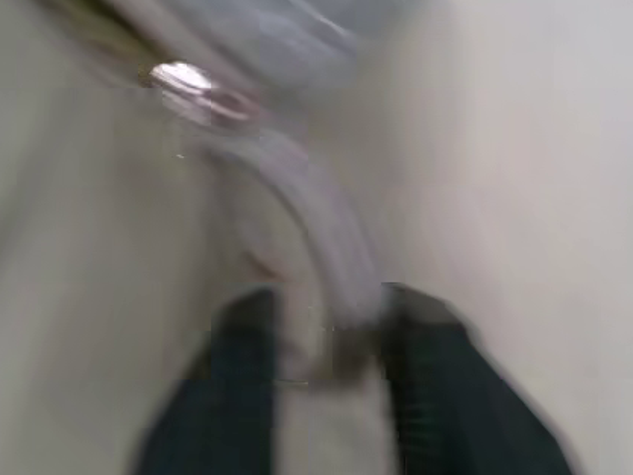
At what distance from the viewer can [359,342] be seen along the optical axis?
0.084 meters

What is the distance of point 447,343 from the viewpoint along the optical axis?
0.076 m

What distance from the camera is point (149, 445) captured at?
0.211ft

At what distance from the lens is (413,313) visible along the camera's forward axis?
0.081 metres

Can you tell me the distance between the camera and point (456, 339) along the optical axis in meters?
0.076
